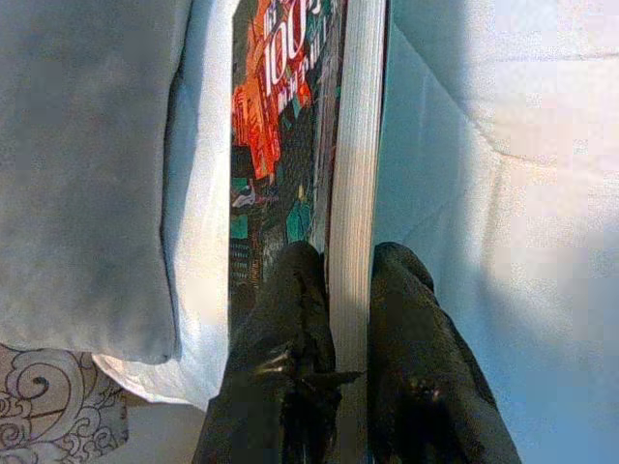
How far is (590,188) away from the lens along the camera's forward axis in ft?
0.339

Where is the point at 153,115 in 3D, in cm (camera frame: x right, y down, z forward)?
(-9.9, -7.4, 25.2)

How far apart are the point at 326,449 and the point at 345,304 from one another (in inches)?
0.96

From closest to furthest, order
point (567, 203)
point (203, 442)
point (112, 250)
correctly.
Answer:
point (203, 442), point (567, 203), point (112, 250)

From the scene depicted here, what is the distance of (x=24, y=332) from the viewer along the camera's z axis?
0.233 metres

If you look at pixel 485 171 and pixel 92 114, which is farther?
pixel 92 114

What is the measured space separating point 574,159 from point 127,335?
25.6cm

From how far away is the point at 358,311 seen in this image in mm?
74

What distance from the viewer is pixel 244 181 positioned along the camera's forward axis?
0.635ft

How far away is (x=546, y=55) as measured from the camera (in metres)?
0.114

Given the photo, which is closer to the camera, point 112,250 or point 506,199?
point 506,199

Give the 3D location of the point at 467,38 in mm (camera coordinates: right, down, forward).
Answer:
(54, -65, 132)

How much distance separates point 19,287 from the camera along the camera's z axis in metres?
0.218

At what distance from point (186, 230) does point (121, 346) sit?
8.9 centimetres

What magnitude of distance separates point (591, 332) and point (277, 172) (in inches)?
4.25

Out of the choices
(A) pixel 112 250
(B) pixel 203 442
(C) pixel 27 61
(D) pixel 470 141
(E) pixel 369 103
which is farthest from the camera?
(A) pixel 112 250

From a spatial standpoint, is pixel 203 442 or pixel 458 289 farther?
pixel 458 289

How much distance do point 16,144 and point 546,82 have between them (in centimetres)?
24.2

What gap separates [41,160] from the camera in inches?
8.41

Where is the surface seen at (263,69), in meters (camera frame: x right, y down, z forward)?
(-0.019, -0.069, 0.168)

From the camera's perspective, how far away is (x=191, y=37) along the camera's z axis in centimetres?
26.8

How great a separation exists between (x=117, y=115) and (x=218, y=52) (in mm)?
72

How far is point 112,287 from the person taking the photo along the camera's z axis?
24.5 centimetres
